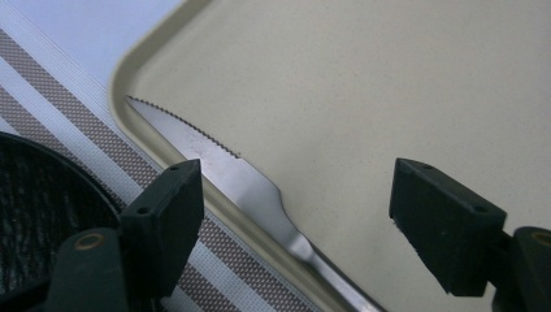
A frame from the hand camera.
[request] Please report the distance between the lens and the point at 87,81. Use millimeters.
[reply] 161mm, roughly.
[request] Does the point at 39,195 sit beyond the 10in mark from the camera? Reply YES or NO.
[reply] NO
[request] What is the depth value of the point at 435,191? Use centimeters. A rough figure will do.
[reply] About 8cm.
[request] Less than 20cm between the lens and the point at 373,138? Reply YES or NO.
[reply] YES
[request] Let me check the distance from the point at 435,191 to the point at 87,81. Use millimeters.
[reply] About 182mm, straight-line.
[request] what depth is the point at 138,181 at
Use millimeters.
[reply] 148mm from the camera.
